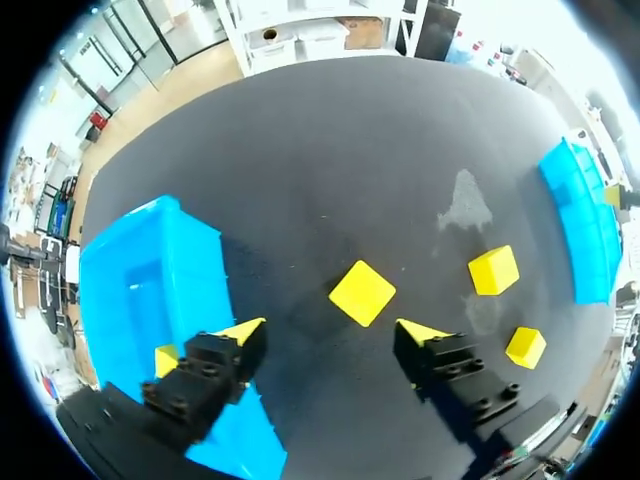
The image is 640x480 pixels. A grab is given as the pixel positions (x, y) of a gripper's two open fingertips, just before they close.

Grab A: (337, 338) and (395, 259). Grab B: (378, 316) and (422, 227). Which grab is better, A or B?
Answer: A

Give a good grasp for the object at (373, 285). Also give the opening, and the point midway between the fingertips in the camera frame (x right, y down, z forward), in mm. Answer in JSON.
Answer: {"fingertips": [[330, 268], [386, 315]], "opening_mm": 52, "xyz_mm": [20, 34, 143]}

